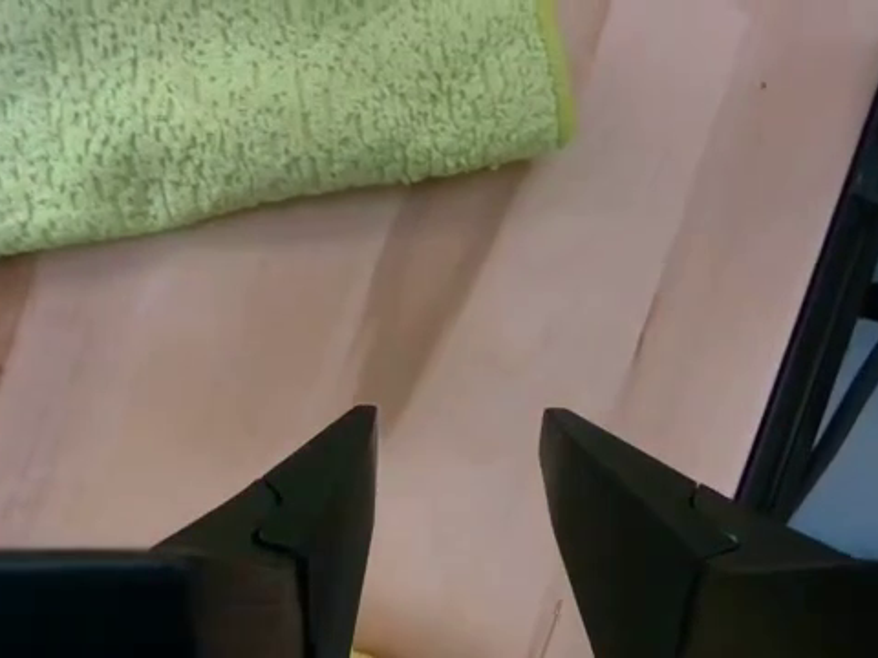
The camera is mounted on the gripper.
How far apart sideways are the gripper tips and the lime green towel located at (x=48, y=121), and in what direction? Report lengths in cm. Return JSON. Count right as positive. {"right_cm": -9}
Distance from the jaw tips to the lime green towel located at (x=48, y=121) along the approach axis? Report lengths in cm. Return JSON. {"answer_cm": 5}
